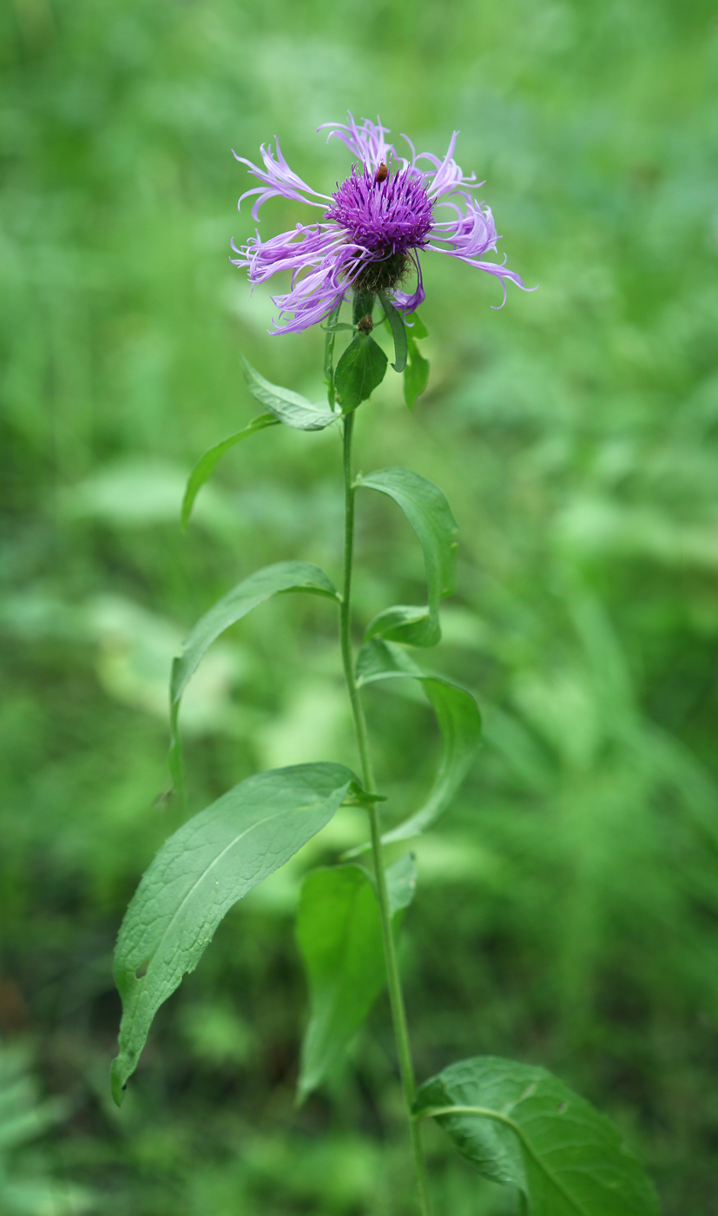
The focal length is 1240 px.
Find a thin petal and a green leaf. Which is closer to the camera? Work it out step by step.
Thin petal: pixel (277, 180), depth ≈ 24.2 cm
Green leaf: pixel (212, 885), depth ≈ 22.0 cm
Compare the depths: 22.0 < 24.2
Answer: green leaf
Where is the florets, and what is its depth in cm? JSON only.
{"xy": [368, 227], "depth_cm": 22.5}
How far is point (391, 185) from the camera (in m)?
0.229
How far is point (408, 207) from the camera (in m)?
0.227
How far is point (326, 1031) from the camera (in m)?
0.287
